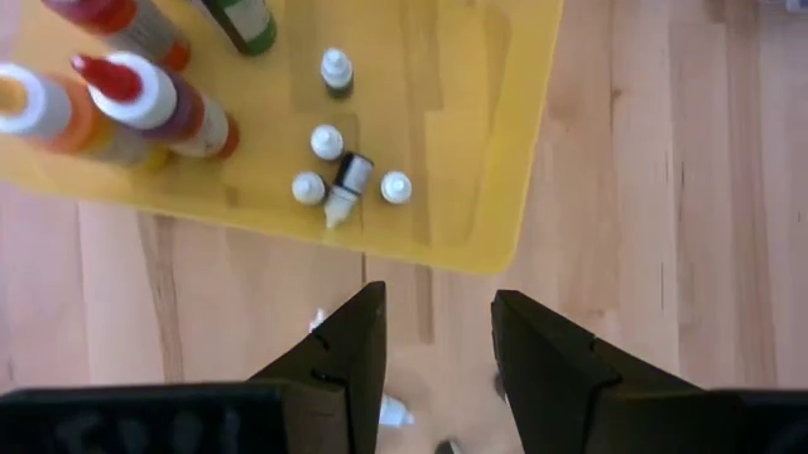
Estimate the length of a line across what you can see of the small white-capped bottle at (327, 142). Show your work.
Physical size: about 1.9 cm
Edges: (327, 125), (327, 159)
Size in the image = 159 - 125 = 34 px
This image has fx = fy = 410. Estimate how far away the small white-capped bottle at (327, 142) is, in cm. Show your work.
Depth = focal length * physical size / size in the image = 410 * 1.9 / 34 = 22.9 cm
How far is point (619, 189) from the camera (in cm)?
28.5
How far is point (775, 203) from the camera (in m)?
0.30
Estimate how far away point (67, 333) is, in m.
0.25
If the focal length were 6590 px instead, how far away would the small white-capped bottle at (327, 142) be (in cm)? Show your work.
Depth = focal length * physical size / size in the image = 6590 * 1.9 / 34 = 368.3 cm
